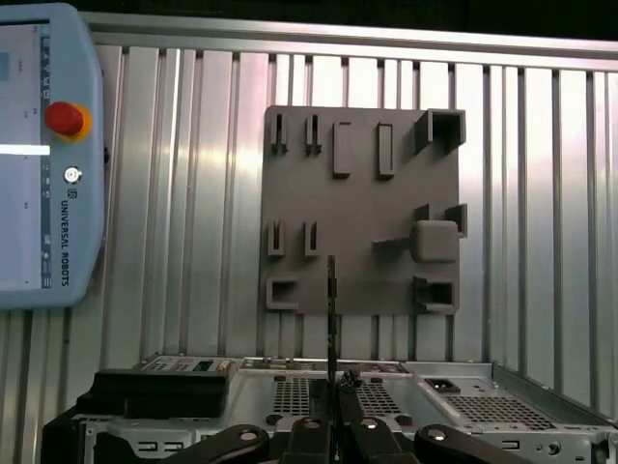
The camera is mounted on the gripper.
Q1. please estimate depth for the teach pendant seen at (48, 192)
Report lengths in metres. Just the number.
A1. 0.359

Q2. Guess how far point (45, 54) is from the lens. Report lengths in metres. Just the number.
A2. 0.366

Q3. Any idea how far the red button seen at (65, 119) is from the teach pendant seen at (48, 192)? Report lengths in metres. Just the number.
A3. 0.073

Q4. What's the depth of the red button seen at (65, 119) in this frame? Report lengths in metres. Just the number.
A4. 0.338

Q5. Report the depth value at point (156, 229). Report lengths in metres. Just the number.
A5. 0.397

Q6. Estimate the true distance between point (242, 258) and point (392, 238). Report lengths in metres. Just the number.
A6. 0.157

Q7. I want to know how far point (392, 238) is from the camera. Report lengths in metres. Just the number.
A7. 0.399

Q8. Need depth of point (210, 197) from the camera. Report lengths in metres. Just the number.
A8. 0.401

